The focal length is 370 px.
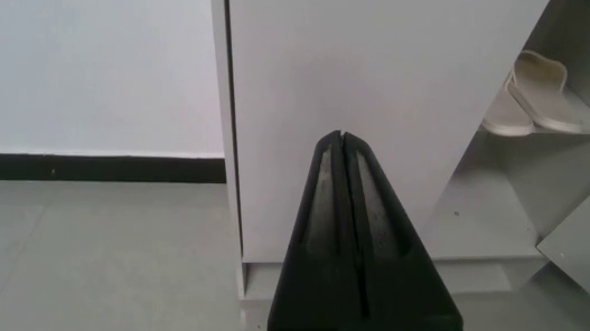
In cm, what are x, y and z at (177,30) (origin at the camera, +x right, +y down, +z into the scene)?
(-17.5, -20.2, 55.3)

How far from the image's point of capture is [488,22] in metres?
0.266

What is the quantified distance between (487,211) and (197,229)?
52.6 centimetres

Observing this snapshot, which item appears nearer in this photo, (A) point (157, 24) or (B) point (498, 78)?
(B) point (498, 78)

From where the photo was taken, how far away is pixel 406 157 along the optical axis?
36.9 centimetres

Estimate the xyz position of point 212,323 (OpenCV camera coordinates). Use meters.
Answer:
(-0.133, 0.255, 0.601)

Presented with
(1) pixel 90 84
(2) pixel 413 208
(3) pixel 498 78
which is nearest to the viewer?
(3) pixel 498 78

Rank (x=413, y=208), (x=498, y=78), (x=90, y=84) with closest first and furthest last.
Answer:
1. (x=498, y=78)
2. (x=413, y=208)
3. (x=90, y=84)

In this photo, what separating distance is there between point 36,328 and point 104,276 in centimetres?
11.1

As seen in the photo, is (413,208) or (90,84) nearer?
(413,208)

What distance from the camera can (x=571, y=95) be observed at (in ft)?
1.672

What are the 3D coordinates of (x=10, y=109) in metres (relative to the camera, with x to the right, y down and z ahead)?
(-0.488, -0.098, 0.649)

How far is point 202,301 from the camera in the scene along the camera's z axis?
623 mm

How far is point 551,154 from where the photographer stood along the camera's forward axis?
565mm

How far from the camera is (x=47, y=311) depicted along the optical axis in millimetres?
599

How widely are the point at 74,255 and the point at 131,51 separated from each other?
0.370 metres

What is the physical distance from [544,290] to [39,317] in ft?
2.876

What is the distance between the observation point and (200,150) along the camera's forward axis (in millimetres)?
728

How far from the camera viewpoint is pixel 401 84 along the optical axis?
0.302 meters

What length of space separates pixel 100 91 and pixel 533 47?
729mm

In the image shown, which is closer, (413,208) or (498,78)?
(498,78)

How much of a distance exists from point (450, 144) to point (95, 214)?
0.656 meters

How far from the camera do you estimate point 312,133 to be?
1.099 ft
